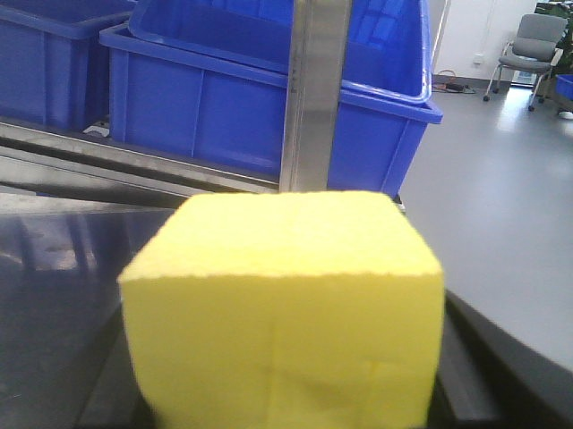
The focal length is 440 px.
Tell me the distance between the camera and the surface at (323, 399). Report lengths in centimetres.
about 8.1 centimetres
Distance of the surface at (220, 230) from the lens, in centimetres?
about 8.7 centimetres
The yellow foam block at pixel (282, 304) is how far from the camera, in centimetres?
about 7.3 centimetres
